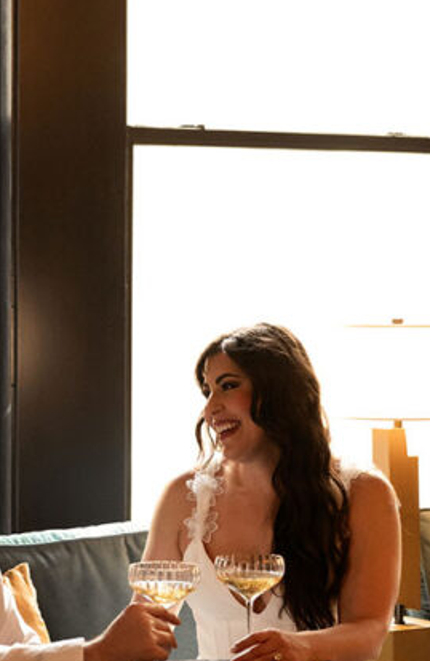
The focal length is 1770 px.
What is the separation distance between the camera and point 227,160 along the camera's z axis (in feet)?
15.3

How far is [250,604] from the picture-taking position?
2749mm

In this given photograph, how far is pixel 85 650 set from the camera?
8.48ft

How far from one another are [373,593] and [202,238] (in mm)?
1770

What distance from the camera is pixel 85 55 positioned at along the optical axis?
14.2 feet

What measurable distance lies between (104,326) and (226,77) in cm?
78

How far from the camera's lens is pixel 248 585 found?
269cm

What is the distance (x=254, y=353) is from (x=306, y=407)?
13cm

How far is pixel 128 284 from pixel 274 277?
45 cm

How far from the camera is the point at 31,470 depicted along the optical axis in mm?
4279

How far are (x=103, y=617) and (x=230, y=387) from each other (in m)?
0.80

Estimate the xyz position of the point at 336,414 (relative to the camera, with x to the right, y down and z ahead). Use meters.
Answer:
(0.28, 0.20, 4.13)

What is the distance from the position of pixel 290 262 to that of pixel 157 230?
0.39m

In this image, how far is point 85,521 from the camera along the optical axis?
4.32m

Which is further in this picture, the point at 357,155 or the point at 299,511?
the point at 357,155

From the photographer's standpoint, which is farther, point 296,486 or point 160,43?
point 160,43

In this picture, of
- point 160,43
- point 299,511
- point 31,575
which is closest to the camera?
point 299,511

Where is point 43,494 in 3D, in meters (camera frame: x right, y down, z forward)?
(-0.42, 0.40, 4.29)

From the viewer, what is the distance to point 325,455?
3.13 m

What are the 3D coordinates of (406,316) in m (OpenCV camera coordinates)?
(0.52, -0.04, 4.84)

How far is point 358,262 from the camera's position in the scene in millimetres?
4828

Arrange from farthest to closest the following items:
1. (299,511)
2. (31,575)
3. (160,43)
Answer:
1. (160,43)
2. (31,575)
3. (299,511)

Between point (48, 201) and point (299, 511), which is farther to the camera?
point (48, 201)
